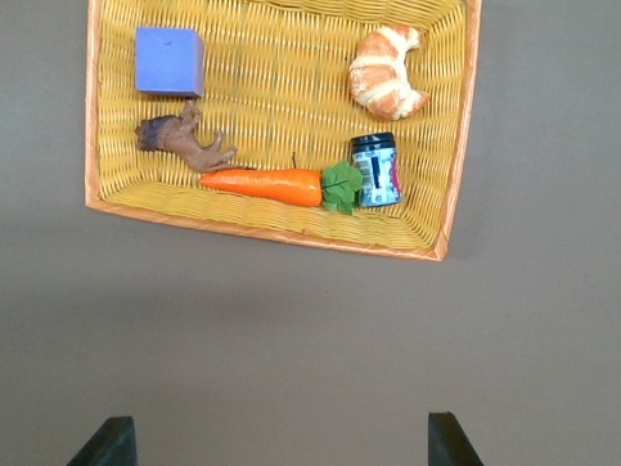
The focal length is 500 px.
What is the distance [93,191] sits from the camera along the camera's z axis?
52.4cm

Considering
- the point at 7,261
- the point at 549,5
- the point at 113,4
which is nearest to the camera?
the point at 113,4

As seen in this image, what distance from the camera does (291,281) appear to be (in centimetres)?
60.7

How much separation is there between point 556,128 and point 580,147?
1.49 inches

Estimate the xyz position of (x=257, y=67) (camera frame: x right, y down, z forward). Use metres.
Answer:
(-0.060, -0.189, 0.572)

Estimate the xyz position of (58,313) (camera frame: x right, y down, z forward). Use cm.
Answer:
(-31.2, 10.0, 61.4)

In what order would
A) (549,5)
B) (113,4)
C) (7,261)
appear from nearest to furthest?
(113,4) < (549,5) < (7,261)

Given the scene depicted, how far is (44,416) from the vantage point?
2.073ft

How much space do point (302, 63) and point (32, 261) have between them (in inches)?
15.86

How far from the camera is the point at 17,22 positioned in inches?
22.38

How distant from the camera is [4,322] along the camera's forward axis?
616 mm

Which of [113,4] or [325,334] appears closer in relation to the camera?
[113,4]

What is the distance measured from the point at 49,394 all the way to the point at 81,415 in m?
0.048

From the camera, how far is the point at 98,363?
2.041 ft

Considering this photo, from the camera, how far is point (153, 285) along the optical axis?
1.997 ft

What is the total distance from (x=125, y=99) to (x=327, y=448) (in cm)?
48.8

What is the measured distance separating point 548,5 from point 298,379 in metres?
0.530

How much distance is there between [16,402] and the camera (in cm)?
62.9

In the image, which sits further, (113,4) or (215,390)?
(215,390)

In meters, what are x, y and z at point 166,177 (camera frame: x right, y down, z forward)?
(-0.168, -0.065, 0.584)

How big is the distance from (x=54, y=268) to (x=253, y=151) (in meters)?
0.283

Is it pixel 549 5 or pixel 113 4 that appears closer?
pixel 113 4

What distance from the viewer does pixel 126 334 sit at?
0.617m
